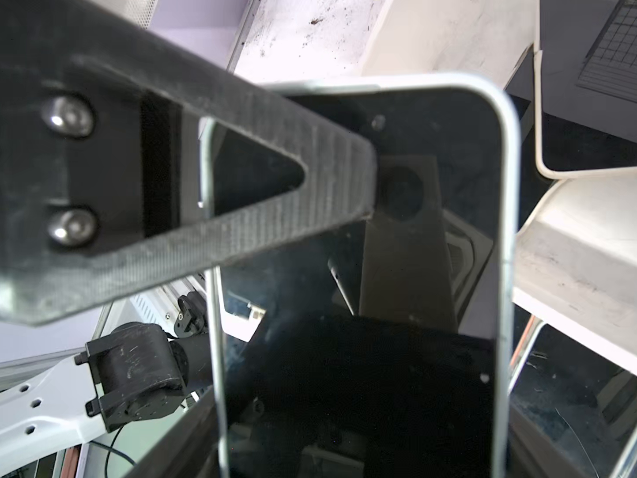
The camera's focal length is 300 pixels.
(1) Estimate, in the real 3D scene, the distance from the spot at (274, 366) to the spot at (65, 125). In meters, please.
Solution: roughly 0.067 meters
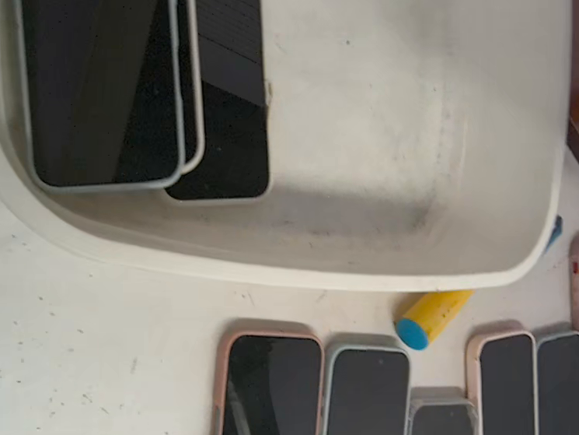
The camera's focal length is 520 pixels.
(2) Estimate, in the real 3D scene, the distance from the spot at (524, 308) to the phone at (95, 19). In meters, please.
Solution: roughly 0.412 meters
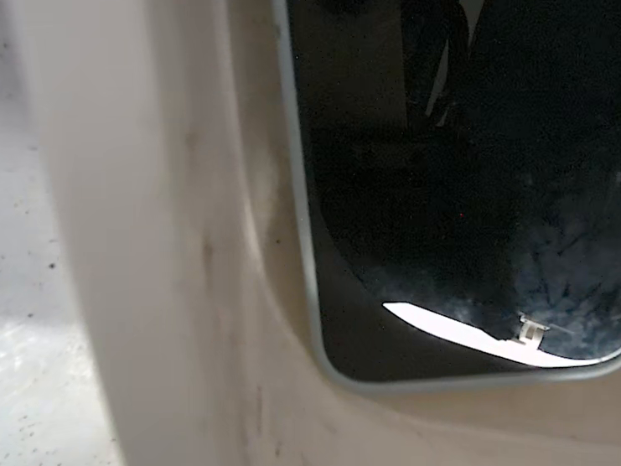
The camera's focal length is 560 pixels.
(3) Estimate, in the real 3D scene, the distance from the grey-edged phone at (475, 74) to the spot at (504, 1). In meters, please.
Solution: roughly 0.012 meters
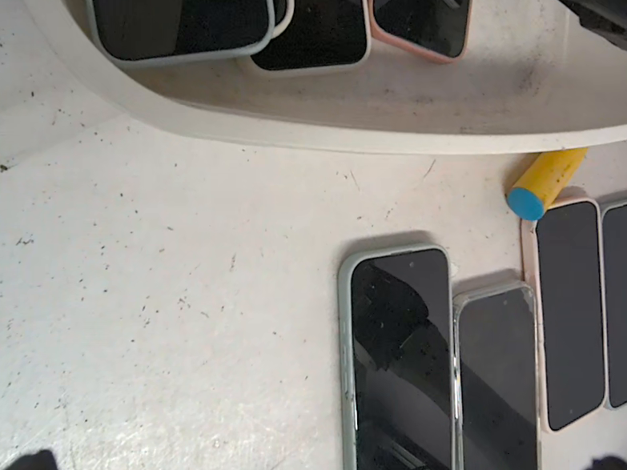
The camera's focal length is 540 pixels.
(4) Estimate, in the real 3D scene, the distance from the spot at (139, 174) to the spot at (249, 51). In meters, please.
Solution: roughly 0.072 meters
